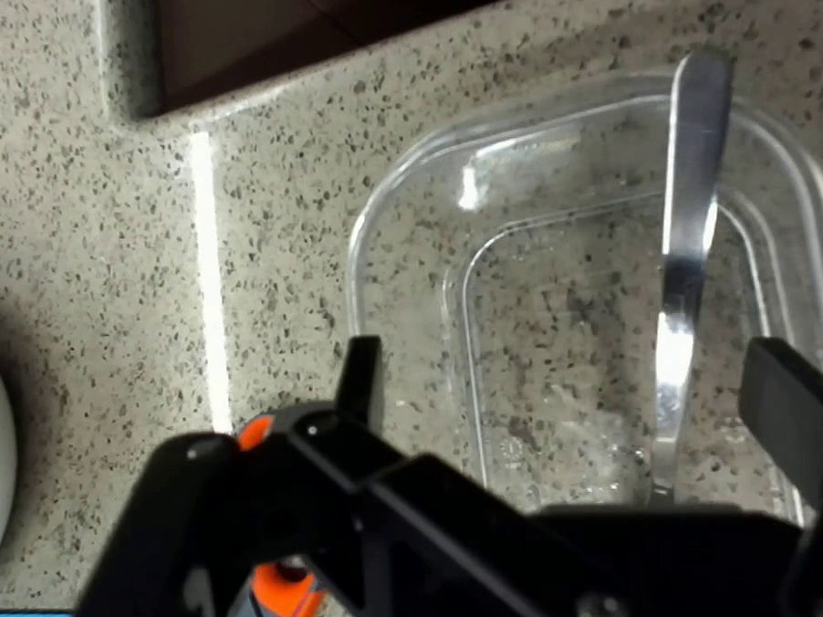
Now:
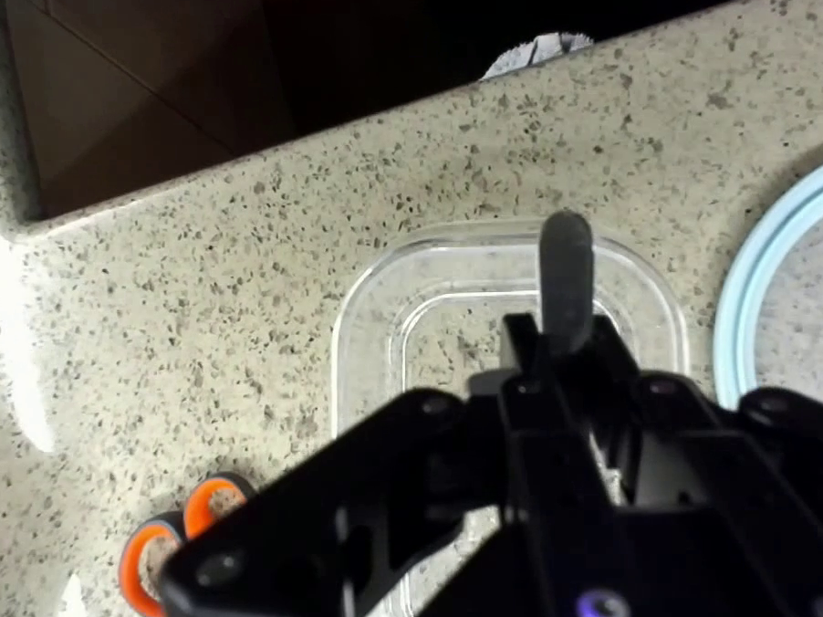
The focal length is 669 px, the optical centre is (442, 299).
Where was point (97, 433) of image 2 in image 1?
[172, 346]
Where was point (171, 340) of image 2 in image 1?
[251, 256]
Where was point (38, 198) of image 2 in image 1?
[158, 94]
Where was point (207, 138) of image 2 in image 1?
hidden
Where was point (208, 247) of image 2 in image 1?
[299, 154]
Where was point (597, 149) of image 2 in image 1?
[805, 43]
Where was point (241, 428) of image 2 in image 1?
[308, 364]
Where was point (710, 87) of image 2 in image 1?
out of view
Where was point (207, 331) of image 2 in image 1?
[287, 250]
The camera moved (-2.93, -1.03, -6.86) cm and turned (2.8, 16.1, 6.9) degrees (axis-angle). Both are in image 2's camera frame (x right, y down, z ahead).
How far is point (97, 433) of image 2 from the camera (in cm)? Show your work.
In image 1: (172, 346)
Lens distortion: small
Without the rotation = (172, 346) rotated by (-2.8, -16.1, -6.9) degrees = (-73, 441)
Disparity in x = -73 - 97 = -170 px
Pixels from centre = -73 - 442 = -515 px
Depth = (focal length * move right - pixels from centre * move ahead) / disparity = (669 * (-2.93) - (-515) * (-6.86)) / (-170) = (-1960.17 - 3532.9) / (-170) = -5493.07 / (-170) = 32.3 cm
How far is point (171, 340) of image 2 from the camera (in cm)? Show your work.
In image 1: (251, 256)
Lens distortion: small
Without the rotation = (251, 256) rotated by (-2.8, -16.1, -6.9) degrees = (22, 324)
Disparity in x = 22 - 171 = -149 px
Pixels from centre = 22 - 442 = -420 px
Depth = (focal length * move right - pixels from centre * move ahead) / disparity = (669 * (-2.93) - (-420) * (-6.86)) / (-149) = (-1960.17 - 2881.2) / (-149) = -4841.37 / (-149) = 32.5 cm
